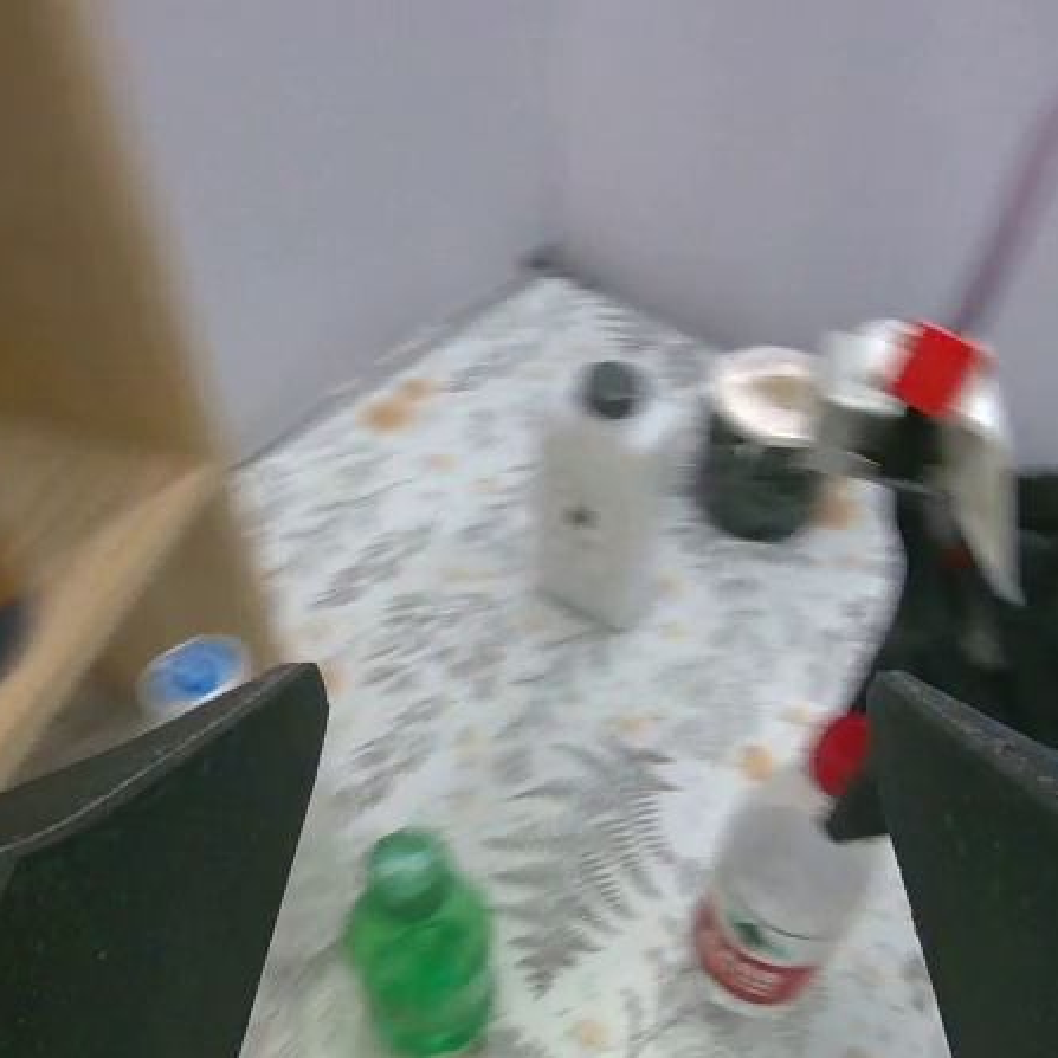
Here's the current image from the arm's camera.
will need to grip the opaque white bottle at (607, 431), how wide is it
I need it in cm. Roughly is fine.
Roughly 7cm
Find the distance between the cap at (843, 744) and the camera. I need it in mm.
Roughly 338mm
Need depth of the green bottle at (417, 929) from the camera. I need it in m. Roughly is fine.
Roughly 0.34m
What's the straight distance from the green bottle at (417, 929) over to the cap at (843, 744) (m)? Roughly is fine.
Roughly 0.17m
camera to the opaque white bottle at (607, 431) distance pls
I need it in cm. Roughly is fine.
Roughly 50cm
